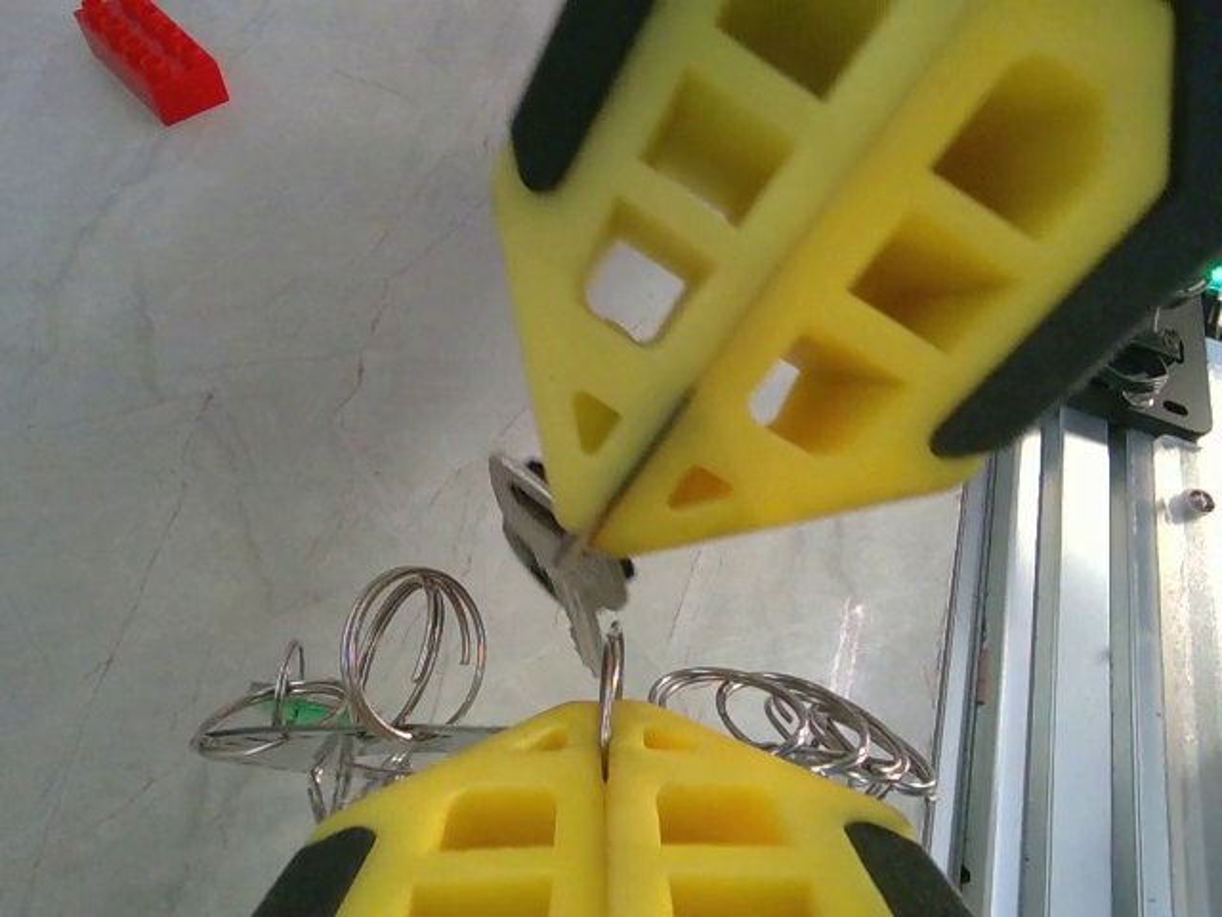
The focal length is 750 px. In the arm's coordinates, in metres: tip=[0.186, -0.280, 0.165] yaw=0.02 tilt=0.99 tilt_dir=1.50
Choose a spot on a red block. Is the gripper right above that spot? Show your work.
Red block: at (159, 62)
Spot straight below the gripper: (540, 835)
Error right in the picture: about -0.176 m
Error up in the picture: about 0.297 m
Picture right, in the arm's axes = (cos(yaw), sin(yaw)) = (cos(0.02), sin(0.02)) = (1.000, 0.020)
Picture up, in the arm's axes = (-sin(yaw), cos(yaw)) = (-0.020, 1.000)
Move = error right * picture right + error up * picture up = -0.176 * (1.000, 0.020) + 0.297 * (-0.020, 1.000) = (-0.182, 0.293) m
Target = tip + move = (0.186, -0.280) + (-0.182, 0.293) = (0.004, 0.013) m
Length of the move = sqrt((-0.182)^2 + 0.293^2) = 0.345 m
Lined up (within 0.02 m)? 0.345 >= 0.02, so no
